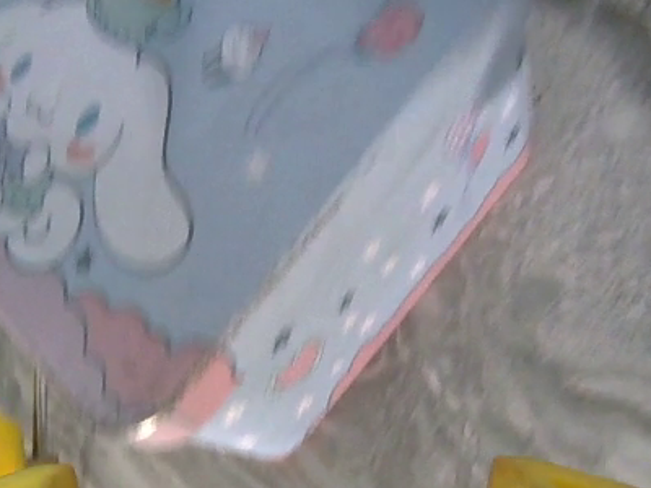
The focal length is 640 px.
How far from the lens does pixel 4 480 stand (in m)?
0.083

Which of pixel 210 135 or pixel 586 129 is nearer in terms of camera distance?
pixel 210 135

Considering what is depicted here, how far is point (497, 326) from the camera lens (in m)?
0.172

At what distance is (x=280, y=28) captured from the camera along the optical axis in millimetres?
135

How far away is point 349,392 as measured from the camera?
17.8 centimetres

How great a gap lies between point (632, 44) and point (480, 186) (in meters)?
0.069

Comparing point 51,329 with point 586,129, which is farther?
point 586,129

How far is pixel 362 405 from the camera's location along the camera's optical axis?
0.175 metres

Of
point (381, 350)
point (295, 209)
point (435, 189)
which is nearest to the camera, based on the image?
point (295, 209)

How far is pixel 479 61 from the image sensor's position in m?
0.126

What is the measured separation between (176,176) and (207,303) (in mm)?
29

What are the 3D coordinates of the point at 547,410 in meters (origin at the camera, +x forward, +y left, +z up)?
(0.160, -0.055, -0.041)

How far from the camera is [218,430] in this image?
0.444 feet

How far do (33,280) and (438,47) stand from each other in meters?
0.096

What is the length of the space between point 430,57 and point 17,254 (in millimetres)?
97

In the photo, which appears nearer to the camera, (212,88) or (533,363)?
(212,88)

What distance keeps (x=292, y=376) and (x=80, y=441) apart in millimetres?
95

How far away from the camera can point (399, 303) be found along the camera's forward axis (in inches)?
6.73

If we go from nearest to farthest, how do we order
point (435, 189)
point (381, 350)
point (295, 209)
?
point (295, 209) → point (435, 189) → point (381, 350)

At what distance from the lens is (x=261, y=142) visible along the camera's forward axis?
4.98 inches

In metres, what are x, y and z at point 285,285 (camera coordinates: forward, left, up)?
(0.121, 0.008, -0.008)

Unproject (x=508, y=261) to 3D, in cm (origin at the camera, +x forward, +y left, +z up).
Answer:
(17.8, -5.0, -0.5)

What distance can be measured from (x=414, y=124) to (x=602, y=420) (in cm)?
8.8
